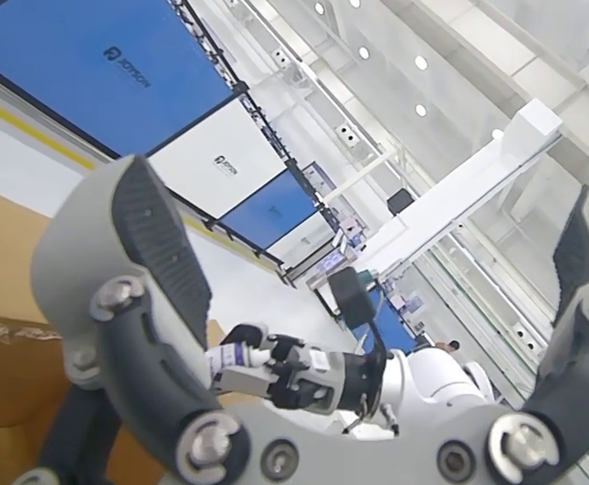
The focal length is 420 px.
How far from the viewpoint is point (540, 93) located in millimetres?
4814

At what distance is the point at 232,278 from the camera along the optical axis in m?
4.210

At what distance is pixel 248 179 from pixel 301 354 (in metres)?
3.920

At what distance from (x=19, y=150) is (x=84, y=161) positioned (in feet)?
1.928

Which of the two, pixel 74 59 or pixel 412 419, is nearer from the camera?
pixel 412 419

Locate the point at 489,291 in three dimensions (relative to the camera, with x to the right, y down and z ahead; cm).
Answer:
(364.3, 95.4, 765.2)

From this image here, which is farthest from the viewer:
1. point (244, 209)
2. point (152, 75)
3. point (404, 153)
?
point (404, 153)

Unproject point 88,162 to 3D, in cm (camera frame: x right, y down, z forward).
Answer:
(-135.1, -53.6, 293.9)

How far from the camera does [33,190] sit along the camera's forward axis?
220.4 centimetres

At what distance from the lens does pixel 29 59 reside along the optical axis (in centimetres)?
234.2

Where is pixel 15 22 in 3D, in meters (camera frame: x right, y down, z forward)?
(-1.416, -1.101, 2.138)

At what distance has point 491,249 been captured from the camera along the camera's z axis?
7762 mm

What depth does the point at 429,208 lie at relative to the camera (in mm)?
6120

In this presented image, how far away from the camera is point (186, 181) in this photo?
3.877 meters

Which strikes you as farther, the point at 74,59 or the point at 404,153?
the point at 404,153

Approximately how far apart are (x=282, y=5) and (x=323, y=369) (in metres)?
9.077

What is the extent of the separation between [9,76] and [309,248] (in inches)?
176.73

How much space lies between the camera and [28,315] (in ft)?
1.315

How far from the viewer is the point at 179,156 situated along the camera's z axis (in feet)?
11.710

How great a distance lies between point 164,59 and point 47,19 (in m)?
0.685

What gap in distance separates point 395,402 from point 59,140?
2.890 meters

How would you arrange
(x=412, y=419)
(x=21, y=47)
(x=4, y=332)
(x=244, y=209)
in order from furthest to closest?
(x=244, y=209)
(x=21, y=47)
(x=412, y=419)
(x=4, y=332)

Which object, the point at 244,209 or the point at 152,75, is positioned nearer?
the point at 152,75
